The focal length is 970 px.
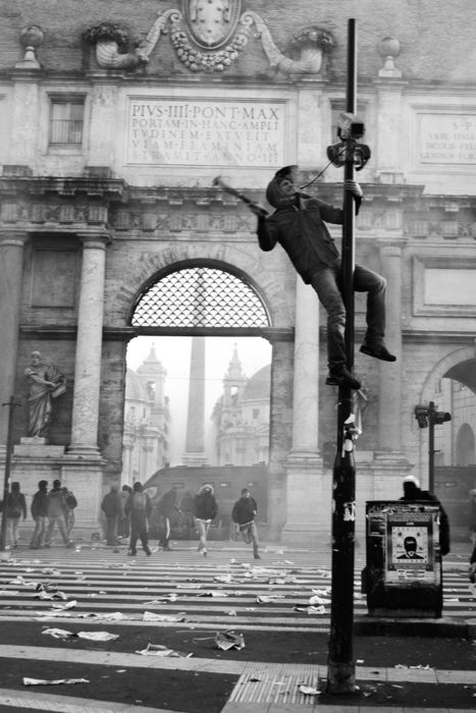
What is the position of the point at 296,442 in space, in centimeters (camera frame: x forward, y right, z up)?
(2744, 164, -244)

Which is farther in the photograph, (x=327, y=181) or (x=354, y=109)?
(x=327, y=181)

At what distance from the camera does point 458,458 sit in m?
54.4

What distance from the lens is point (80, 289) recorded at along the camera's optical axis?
2883 centimetres

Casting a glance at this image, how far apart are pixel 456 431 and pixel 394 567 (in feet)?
150

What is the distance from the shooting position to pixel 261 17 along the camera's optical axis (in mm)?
30312

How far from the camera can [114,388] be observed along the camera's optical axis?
93.9 ft

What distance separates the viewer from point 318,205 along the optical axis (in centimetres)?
815

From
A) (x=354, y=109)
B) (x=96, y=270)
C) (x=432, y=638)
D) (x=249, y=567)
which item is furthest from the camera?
(x=96, y=270)

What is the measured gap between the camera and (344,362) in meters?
7.50

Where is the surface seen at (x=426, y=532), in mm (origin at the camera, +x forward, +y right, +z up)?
(10836, 2107, -1965)

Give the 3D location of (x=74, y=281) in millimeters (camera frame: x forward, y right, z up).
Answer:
(29234, -4916, 2258)

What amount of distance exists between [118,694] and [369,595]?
4.48 meters

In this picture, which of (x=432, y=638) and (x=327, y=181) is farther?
(x=327, y=181)

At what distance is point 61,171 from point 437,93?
1173 cm

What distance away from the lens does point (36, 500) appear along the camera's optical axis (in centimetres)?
2403

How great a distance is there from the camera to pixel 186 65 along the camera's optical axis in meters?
29.9

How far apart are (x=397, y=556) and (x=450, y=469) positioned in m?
22.3

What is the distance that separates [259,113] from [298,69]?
68.1 inches

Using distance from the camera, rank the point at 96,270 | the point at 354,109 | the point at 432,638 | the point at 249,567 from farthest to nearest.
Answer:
the point at 96,270, the point at 249,567, the point at 432,638, the point at 354,109

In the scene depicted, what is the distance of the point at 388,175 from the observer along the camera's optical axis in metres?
28.8

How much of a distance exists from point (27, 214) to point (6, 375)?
4878mm

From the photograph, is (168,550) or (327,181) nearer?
(168,550)
